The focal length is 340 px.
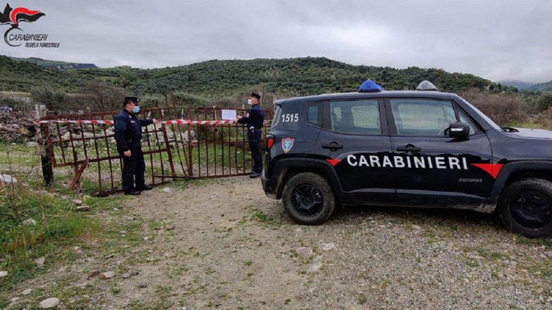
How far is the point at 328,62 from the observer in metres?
45.5

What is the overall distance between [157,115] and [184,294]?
16270mm

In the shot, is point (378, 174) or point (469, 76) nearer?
point (378, 174)

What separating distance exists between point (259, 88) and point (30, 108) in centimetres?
1575

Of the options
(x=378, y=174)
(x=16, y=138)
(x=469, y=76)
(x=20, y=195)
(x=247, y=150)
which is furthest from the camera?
(x=469, y=76)

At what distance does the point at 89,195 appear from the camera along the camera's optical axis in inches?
260

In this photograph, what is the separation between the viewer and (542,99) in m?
19.6

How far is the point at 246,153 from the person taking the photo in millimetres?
10297

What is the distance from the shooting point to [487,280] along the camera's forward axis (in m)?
3.06

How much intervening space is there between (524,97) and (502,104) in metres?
8.86

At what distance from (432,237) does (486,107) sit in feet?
47.4

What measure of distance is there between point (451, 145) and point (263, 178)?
2417mm

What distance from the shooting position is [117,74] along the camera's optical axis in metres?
45.2

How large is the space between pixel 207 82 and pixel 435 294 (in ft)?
127

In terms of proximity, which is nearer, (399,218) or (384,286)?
(384,286)

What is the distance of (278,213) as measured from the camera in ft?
17.2

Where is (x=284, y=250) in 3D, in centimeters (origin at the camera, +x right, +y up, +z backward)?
(10, -109, -390)

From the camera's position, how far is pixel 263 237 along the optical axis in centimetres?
432

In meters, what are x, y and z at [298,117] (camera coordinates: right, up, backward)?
(0.30, 0.50, -4.58)

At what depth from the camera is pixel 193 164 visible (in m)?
9.45

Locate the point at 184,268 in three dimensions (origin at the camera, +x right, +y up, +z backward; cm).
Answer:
(-96, -119, -360)

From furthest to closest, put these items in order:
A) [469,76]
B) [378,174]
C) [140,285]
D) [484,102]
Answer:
[469,76] → [484,102] → [378,174] → [140,285]
